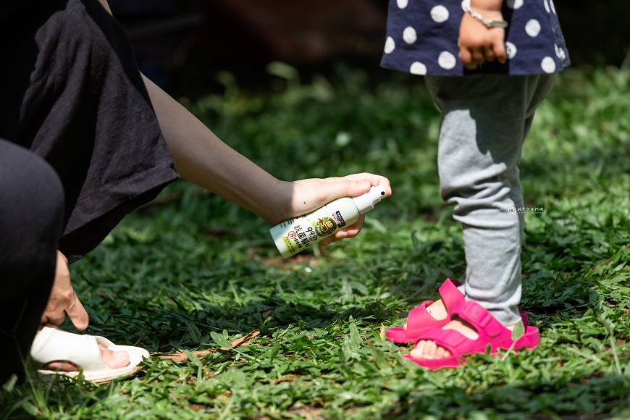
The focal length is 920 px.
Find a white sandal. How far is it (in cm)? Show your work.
Pixel: (82, 354)
Edges: (32, 345), (140, 367)
Apparent size = √((140 - 32)² + (367 - 345)²) = 110 px
Actual size ≈ 12.7 cm
Depth = focal length · actual size / apparent size = 920 · 12.7 / 110 = 106.2 cm
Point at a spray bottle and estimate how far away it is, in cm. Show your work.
Pixel: (323, 221)
Edges: (275, 243), (385, 192)
Apparent size = √((385 - 275)² + (243 - 192)²) = 121 px
Actual size ≈ 15.2 cm
Depth = focal length · actual size / apparent size = 920 · 15.2 / 121 = 115.6 cm
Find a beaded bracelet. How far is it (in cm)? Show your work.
Pixel: (486, 20)
Edges: (465, 10), (507, 27)
Apparent size = √((507 - 465)² + (27 - 10)²) = 45 px
Actual size ≈ 4.6 cm
Depth = focal length · actual size / apparent size = 920 · 4.6 / 45 = 94.0 cm
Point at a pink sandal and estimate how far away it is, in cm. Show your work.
Pixel: (481, 342)
Edges: (403, 355), (536, 328)
Apparent size = √((536 - 403)² + (355 - 328)²) = 136 px
Actual size ≈ 15.3 cm
Depth = focal length · actual size / apparent size = 920 · 15.3 / 136 = 103.5 cm
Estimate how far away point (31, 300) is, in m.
0.933
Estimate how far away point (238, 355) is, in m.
1.119
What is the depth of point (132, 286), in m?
1.471
